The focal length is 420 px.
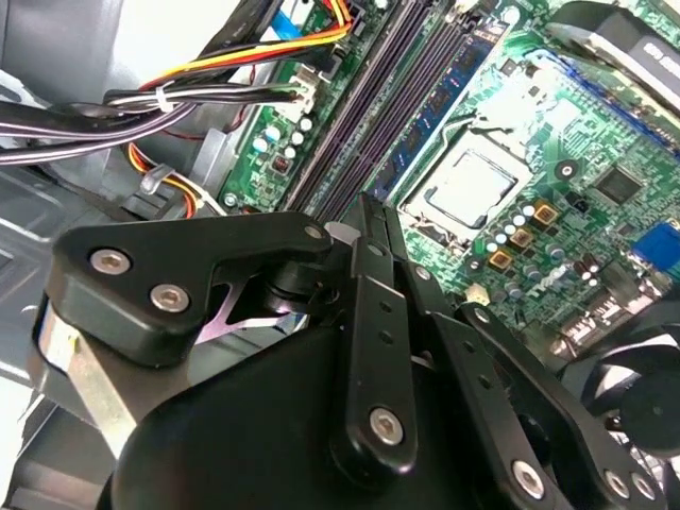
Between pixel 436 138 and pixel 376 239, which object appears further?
pixel 436 138

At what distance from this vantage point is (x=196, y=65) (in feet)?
0.531

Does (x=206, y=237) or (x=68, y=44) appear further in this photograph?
(x=68, y=44)

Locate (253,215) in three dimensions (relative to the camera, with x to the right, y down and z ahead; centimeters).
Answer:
(-2.2, -1.0, 11.1)

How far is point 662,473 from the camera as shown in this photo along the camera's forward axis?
0.181 metres

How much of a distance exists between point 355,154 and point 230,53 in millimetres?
88

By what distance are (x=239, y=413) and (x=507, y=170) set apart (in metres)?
0.204

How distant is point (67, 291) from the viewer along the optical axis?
0.231 ft

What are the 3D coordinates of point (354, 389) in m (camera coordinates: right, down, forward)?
(0.003, 0.022, 0.069)

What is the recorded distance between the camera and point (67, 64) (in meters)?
0.236

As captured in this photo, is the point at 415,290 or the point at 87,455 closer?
the point at 415,290

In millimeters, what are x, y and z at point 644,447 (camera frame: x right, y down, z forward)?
(134, 86, 182)

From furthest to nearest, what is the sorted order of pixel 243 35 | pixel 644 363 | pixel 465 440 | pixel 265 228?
1. pixel 644 363
2. pixel 243 35
3. pixel 265 228
4. pixel 465 440

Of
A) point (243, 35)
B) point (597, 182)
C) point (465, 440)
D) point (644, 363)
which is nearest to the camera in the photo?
point (465, 440)

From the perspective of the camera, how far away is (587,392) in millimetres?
223

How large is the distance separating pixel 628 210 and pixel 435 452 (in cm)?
22.6

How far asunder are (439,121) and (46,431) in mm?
248

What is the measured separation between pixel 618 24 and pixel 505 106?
3.16 inches

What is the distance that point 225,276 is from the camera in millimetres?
96

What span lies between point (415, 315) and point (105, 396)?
0.073 metres

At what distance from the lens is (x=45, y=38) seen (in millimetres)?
230

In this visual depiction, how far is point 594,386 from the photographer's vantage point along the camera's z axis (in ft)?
0.730

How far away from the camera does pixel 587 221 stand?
9.53 inches
